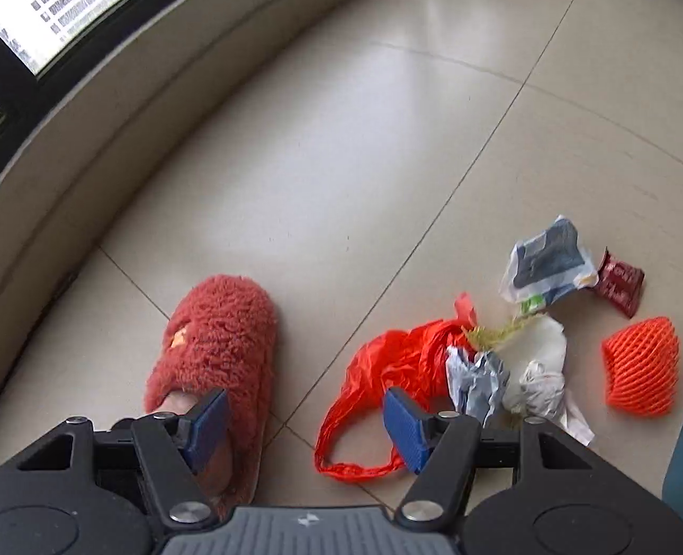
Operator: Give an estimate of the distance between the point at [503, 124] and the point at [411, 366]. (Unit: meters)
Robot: roughly 0.359m
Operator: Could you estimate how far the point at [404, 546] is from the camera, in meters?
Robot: Close to 0.052m.
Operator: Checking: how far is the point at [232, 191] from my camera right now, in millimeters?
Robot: I'd estimate 545mm.
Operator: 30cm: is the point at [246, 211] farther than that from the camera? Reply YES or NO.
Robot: YES
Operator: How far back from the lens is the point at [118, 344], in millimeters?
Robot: Close to 485mm.
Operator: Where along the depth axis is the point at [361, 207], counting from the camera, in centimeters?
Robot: I'd estimate 48.1cm.
